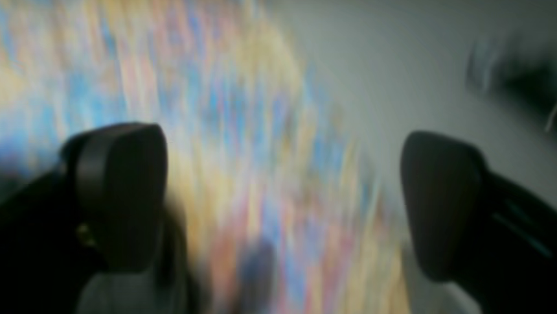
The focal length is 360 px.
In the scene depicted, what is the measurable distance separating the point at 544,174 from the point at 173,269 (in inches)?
10.61

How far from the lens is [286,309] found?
0.19 m

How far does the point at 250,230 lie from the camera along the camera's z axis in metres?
0.21

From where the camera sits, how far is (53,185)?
68mm

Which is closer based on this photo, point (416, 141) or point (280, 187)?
point (416, 141)

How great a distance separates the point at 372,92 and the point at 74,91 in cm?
22.7

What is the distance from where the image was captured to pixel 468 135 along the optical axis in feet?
0.91

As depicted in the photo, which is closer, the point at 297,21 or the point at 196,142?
the point at 196,142

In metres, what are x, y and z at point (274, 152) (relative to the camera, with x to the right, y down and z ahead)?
(-0.003, -0.003, 0.248)

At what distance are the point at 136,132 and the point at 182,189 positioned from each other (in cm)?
14.7

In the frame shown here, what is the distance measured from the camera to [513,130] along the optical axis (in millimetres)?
284

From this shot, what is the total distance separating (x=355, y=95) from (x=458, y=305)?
0.540ft

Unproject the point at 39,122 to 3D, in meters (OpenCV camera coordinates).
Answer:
(-0.164, -0.024, 0.243)

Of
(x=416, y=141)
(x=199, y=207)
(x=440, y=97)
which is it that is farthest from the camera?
(x=440, y=97)

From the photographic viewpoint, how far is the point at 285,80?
0.29 metres

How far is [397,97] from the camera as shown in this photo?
0.29m

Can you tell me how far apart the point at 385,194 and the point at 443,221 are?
16.3 centimetres

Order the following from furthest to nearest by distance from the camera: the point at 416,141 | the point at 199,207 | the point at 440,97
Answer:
the point at 440,97 → the point at 199,207 → the point at 416,141

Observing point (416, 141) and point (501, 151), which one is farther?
point (501, 151)

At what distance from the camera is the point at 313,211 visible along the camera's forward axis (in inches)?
8.89

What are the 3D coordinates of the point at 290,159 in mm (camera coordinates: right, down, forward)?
(8, 2, 246)

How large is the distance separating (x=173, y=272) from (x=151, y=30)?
207 millimetres

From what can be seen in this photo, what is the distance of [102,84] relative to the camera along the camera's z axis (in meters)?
0.27
